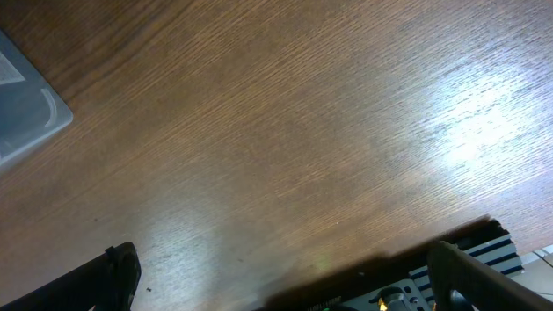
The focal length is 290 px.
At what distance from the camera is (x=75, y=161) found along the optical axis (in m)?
0.285

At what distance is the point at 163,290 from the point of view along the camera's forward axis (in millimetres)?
359

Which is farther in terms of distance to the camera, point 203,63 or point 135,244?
point 135,244

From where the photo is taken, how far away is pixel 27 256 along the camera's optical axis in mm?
348

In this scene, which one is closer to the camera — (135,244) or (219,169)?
(219,169)

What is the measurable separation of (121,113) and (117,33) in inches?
2.72

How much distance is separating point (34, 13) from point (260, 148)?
0.215 meters

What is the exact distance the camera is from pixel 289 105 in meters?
0.249

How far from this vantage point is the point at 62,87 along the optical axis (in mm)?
253

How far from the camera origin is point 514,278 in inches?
11.37

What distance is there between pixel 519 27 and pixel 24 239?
1.759 ft

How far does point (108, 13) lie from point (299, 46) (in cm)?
15.5

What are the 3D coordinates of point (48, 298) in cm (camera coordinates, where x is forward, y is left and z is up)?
(6.1, 4.9, -3.1)

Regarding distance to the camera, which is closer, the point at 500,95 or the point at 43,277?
the point at 500,95

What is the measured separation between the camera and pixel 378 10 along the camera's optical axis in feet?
0.703

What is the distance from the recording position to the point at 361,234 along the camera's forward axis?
0.303m

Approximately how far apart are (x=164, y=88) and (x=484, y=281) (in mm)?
249

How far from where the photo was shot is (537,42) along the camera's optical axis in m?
0.217

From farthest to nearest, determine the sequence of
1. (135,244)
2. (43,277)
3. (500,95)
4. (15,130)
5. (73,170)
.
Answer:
(43,277) → (135,244) → (73,170) → (500,95) → (15,130)

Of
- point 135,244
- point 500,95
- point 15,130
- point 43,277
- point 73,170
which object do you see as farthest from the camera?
point 43,277

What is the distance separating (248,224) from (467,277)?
24.8 cm

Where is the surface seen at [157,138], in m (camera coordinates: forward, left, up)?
(0.269, 0.112, 0.016)

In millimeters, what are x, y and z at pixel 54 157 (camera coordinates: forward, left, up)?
(285, 225, -2)
